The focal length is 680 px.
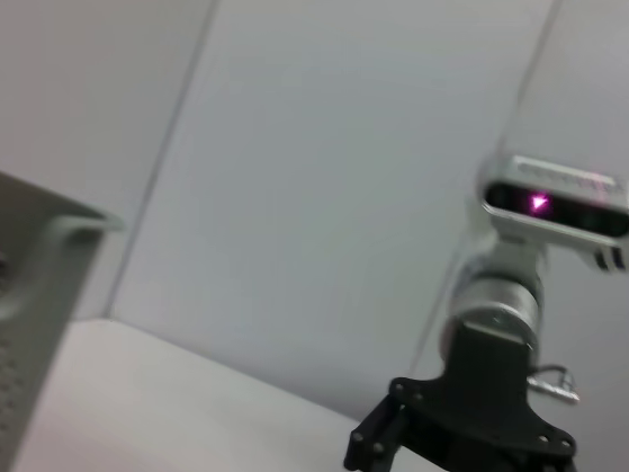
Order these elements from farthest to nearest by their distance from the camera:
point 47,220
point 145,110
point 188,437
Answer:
point 145,110
point 188,437
point 47,220

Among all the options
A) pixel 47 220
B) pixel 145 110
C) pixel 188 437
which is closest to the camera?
pixel 47 220

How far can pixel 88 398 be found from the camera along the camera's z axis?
59.2 cm

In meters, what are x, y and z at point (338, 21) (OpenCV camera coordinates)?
(0.028, -0.253, 0.818)

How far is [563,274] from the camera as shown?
0.780 meters

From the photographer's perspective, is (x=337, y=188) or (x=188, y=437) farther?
(x=337, y=188)

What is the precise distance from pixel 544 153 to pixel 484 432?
1.677ft

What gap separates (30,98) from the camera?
23.39 inches

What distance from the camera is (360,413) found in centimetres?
82.5

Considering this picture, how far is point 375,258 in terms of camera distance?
2.690ft

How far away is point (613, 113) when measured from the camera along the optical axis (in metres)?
0.775

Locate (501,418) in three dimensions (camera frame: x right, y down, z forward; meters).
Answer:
(0.096, 0.095, 0.359)

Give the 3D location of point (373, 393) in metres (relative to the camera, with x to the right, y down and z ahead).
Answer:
(0.070, 0.189, 0.823)

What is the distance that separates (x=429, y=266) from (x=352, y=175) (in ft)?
0.462

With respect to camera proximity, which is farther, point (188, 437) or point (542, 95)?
point (542, 95)

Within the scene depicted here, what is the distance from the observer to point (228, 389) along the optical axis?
751 millimetres

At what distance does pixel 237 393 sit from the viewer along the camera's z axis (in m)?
0.744

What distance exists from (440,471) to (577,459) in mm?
163

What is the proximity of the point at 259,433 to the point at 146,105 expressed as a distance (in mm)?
383

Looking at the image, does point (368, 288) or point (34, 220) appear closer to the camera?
point (34, 220)

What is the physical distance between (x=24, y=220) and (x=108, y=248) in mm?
485

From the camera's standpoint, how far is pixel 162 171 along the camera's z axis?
85.4cm

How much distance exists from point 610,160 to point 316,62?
13.77 inches
